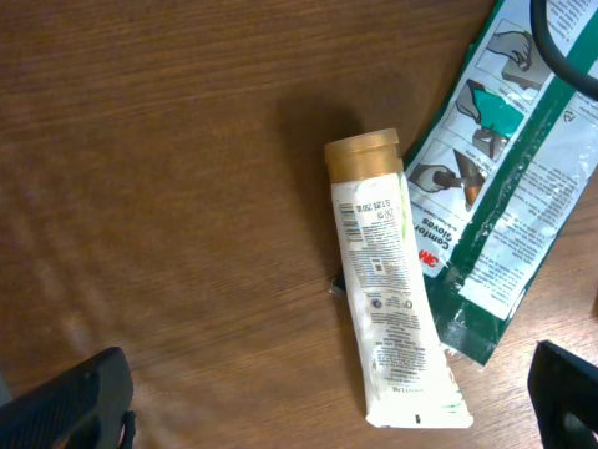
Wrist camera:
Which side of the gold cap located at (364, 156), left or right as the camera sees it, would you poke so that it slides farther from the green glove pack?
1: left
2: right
2
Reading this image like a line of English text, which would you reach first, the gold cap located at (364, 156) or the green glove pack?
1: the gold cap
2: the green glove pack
1
